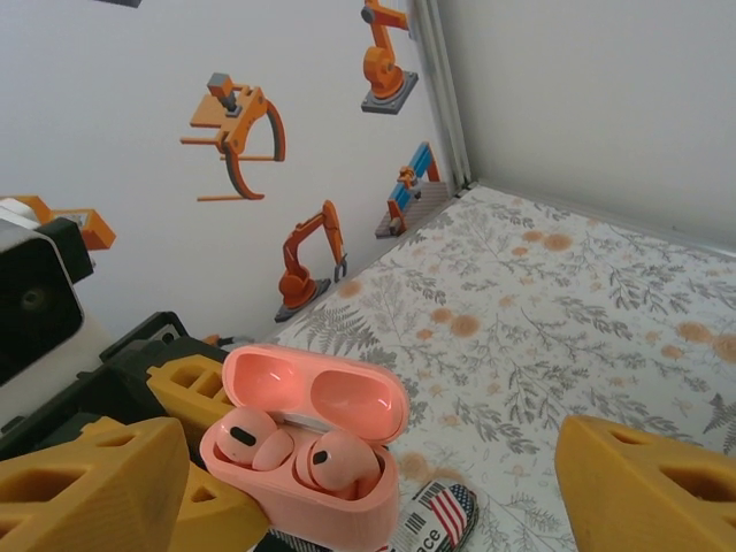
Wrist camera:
Which sits in front relative to the camera, the surface at [41, 39] or the surface at [431, 130]?
A: the surface at [41, 39] B: the surface at [431, 130]
Answer:
A
Between the surface at [431, 130] and the surface at [507, 217], what's the distance?
A: 131 centimeters B: 42 centimeters C: 74 centimeters D: 23 centimeters
Answer:
D
How far do you reckon the surface at [336, 276] is from the surface at [178, 293]?
A: 29 centimeters B: 52 centimeters C: 16 centimeters D: 96 centimeters
Answer:
A
What depth does the camera see the surface at [178, 293] at?
A: 69 centimeters B: 142 centimeters
Answer:
A
Tell me how far into the scene the surface at [336, 276] sits, measured from the camera.
A: 52 centimeters B: 32 centimeters C: 86 centimeters
Answer:
C
